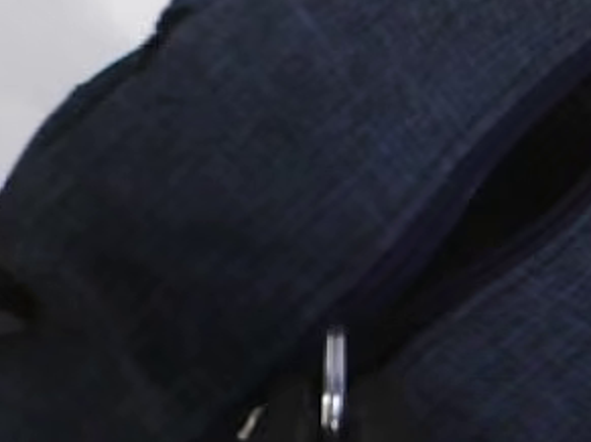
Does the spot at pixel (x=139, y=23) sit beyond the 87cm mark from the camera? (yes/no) no
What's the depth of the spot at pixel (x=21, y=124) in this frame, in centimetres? Maybe 37.1cm.
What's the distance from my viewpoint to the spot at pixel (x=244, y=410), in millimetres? 133mm from the camera.
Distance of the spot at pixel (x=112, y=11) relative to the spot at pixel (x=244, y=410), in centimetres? ~30.9cm
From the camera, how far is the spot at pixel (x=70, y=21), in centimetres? Its depth is about 40.5cm.
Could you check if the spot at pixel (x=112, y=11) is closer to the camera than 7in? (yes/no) no
